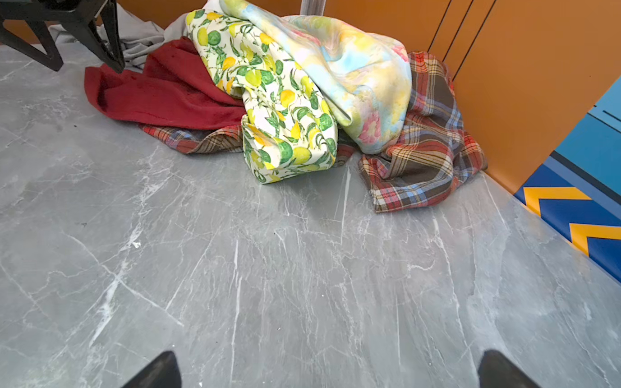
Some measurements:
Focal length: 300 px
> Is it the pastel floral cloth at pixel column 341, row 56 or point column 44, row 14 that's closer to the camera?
The nearer one is point column 44, row 14.
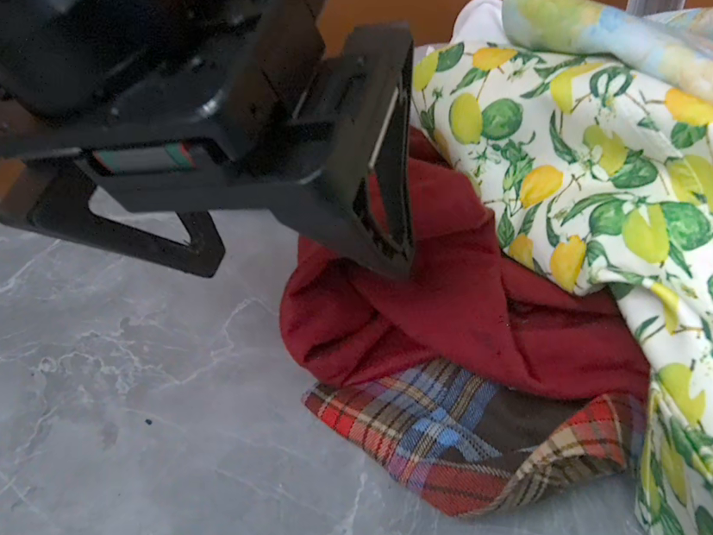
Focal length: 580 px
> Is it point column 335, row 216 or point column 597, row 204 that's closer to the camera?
The nearer one is point column 335, row 216.
